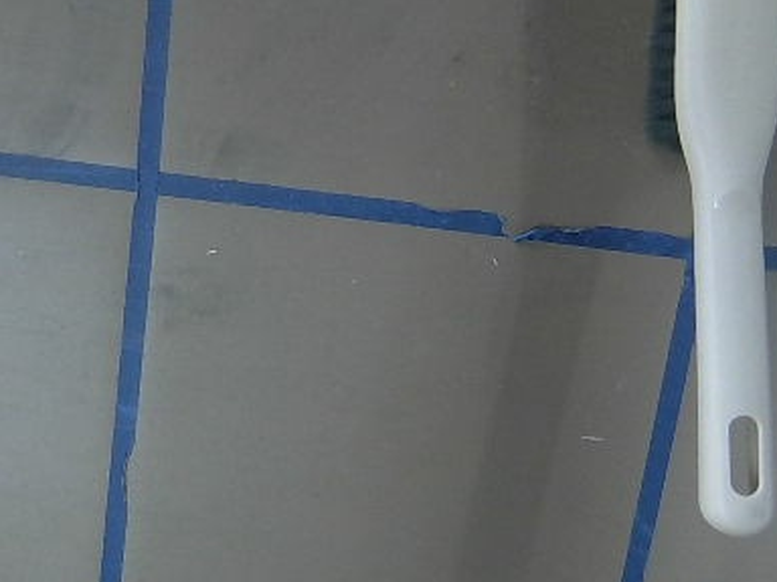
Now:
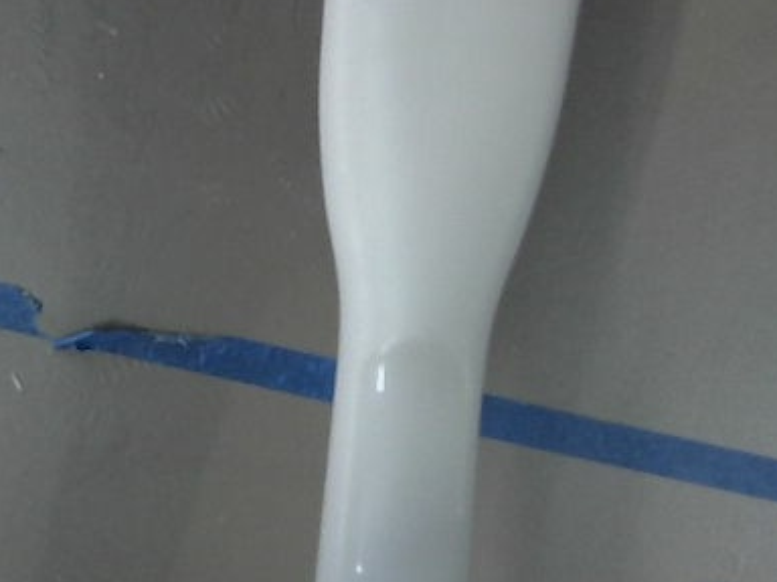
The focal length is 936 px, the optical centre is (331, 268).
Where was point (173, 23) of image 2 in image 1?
[566, 73]
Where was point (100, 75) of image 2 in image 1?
[532, 102]
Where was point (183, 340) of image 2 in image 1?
[578, 230]
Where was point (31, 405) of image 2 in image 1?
[502, 273]
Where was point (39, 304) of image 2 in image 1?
[505, 219]
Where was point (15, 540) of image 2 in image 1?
[495, 347]
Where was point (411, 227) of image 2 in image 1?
[724, 146]
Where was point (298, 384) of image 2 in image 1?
[637, 247]
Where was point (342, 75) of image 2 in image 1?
[690, 86]
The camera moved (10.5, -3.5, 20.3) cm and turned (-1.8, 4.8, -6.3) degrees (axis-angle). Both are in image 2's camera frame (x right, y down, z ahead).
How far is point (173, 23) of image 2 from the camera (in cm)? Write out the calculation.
Same point in image 1: (566, 73)
Lens distortion: small
With the camera's turn undone = (566, 73) rotated by (1.8, -4.8, 6.3) degrees = (507, 68)
Parallax in x = 507 - 173 = 334 px
Pixels from centre = 507 - 331 = 176 px
Depth = (focal length * move right - pixels from centre * move ahead) / parallax = (936 * 10.5 - 176 * 20.3) / 334 = (9828 - 3572.8) / 334 = 6255.2 / 334 = 18.7 cm
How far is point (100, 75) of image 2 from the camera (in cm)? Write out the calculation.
Same point in image 1: (532, 102)
Lens distortion: small
With the camera's turn undone = (532, 102) rotated by (1.8, -4.8, 6.3) degrees = (471, 93)
Parallax in x = 471 - 100 = 371 px
Pixels from centre = 471 - 331 = 140 px
Depth = (focal length * move right - pixels from centre * move ahead) / parallax = (936 * 10.5 - 140 * 20.3) / 371 = (9828 - 2842) / 371 = 6986 / 371 = 18.8 cm
